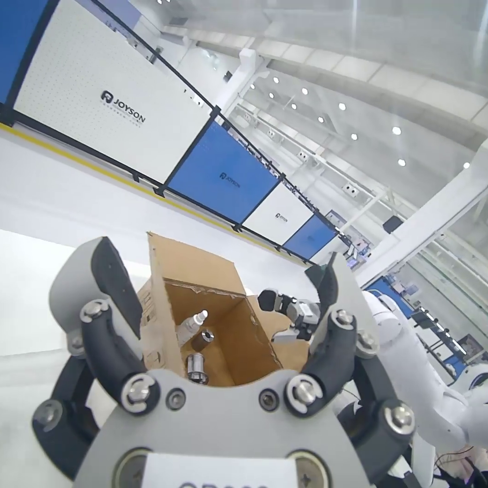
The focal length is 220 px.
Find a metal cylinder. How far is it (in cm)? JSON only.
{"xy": [205, 336], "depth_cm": 57.5}
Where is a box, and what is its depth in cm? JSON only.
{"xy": [191, 280], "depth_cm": 51.0}
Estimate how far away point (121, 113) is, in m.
2.028
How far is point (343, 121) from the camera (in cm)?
595.4
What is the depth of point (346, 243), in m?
4.966
